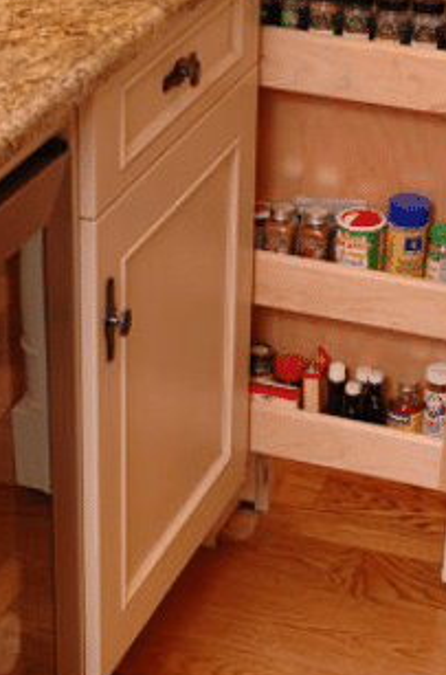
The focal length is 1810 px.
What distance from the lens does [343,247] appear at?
2345 mm

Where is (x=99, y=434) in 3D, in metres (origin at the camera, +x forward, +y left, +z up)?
(1.92, 0.13, -0.10)

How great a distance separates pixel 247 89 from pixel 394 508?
2.48 ft

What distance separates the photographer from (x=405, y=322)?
2.32 meters

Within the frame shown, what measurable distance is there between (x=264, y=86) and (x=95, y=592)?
2.27 ft

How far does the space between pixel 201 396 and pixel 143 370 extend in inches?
9.1

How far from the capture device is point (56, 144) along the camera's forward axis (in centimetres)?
171

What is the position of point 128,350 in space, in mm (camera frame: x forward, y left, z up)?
(1962, 103, -14)

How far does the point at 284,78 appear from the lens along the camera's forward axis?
2.25 meters

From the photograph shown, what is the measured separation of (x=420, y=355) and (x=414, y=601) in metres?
0.34

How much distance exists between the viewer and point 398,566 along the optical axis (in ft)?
8.32

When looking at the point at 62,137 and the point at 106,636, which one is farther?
the point at 106,636

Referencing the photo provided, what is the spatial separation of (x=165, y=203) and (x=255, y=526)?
0.76m

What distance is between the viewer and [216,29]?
207 cm

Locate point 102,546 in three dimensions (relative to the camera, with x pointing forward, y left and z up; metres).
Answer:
(1.98, 0.13, -0.23)

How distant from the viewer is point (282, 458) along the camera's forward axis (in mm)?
2580

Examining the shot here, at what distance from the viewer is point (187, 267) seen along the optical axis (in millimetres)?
2112

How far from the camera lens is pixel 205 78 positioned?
2.06 m

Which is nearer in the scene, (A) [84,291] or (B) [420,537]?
(A) [84,291]

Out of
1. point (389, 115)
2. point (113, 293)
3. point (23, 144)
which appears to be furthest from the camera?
point (389, 115)

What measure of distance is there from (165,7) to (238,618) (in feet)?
3.02

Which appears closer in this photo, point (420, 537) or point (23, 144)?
point (23, 144)

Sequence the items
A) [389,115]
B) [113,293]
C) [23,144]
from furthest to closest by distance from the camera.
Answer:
[389,115], [113,293], [23,144]
